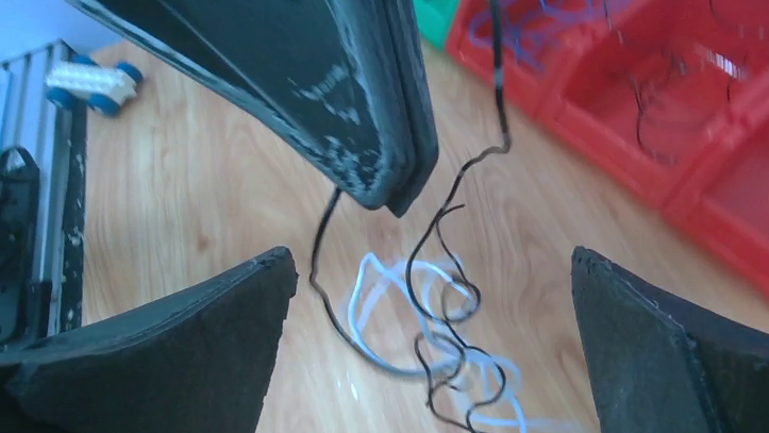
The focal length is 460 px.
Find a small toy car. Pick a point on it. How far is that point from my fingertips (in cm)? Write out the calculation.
Where the fingertips would meet: pixel (428, 261), depth ≈ 14.9 cm
Small toy car: pixel (80, 80), depth ≈ 50.1 cm
Forward = object depth - fingertip depth = 50.1 - 14.9 = 35.2 cm
Right of the fingertips ≈ -40.1 cm
Down from the fingertips ≈ -15.7 cm
Straight-line distance = √(forward² + right² + down²) = √(35.2² + (-40.1)² + (-15.7)²) = 55.6 cm
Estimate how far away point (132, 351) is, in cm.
7.4
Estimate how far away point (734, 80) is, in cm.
38.7
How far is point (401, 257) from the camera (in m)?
0.367
